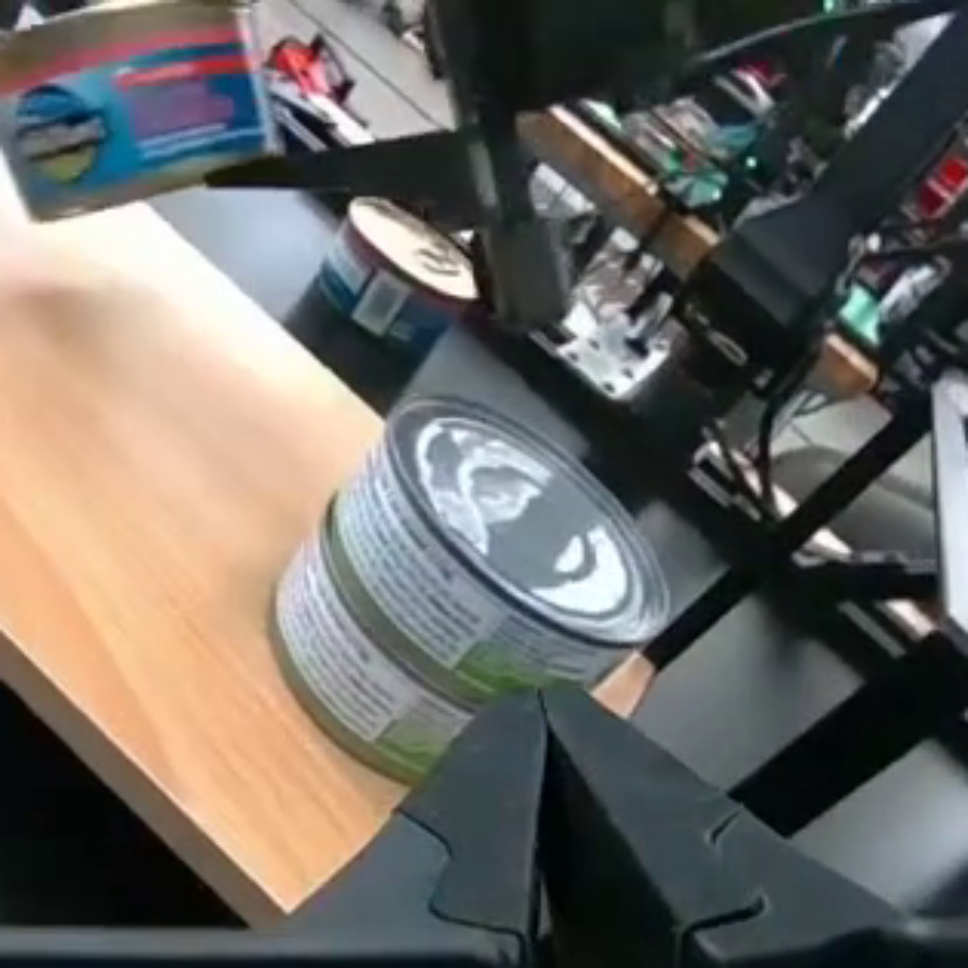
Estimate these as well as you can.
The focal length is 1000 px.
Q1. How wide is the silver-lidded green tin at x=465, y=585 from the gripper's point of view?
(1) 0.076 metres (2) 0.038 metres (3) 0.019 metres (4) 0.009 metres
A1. 1

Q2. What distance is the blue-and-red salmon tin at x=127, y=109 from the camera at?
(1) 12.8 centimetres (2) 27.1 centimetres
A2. 2

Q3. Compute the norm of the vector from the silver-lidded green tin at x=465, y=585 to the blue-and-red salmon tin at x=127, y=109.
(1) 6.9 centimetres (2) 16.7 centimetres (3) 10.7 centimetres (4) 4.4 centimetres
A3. 2

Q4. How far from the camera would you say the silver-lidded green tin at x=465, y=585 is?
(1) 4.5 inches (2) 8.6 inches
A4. 2

